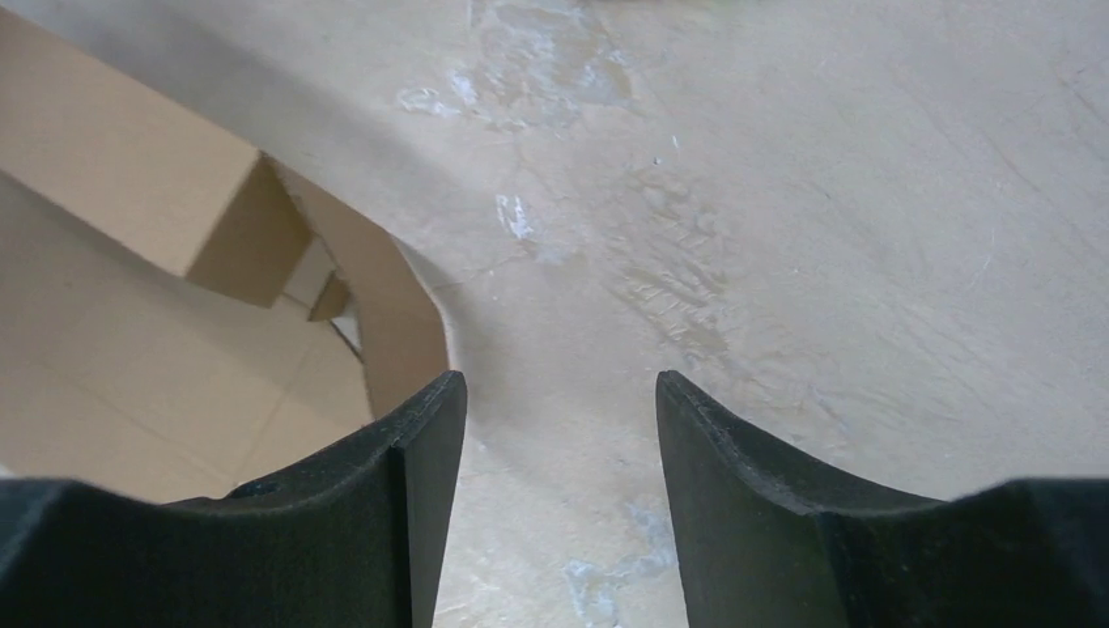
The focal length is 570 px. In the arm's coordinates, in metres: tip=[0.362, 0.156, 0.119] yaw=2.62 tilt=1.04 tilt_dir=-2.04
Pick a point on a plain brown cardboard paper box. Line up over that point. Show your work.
Plain brown cardboard paper box: pixel (109, 149)
Where the gripper would land: (582, 389)
Gap right in the picture ≈ -0.150 m
Gap up in the picture ≈ 0.076 m
Picture right, in the arm's axes = (cos(yaw), sin(yaw)) = (cos(2.62), sin(2.62)) = (-0.867, 0.498)
Picture up, in the arm's axes = (-sin(yaw), cos(yaw)) = (-0.498, -0.867)
Move = gap right × picture right + gap up × picture up = -0.150 × (-0.867, 0.498) + 0.076 × (-0.498, -0.867) = (0.092, -0.141) m
Target = tip + move = (0.362, 0.156) + (0.092, -0.141) = (0.454, 0.015) m
Distance to move = √(0.092² + (-0.141)²) = 0.168 m
Lined up to begin with (within 0.02 m)? 0.168 ≥ 0.02, so no
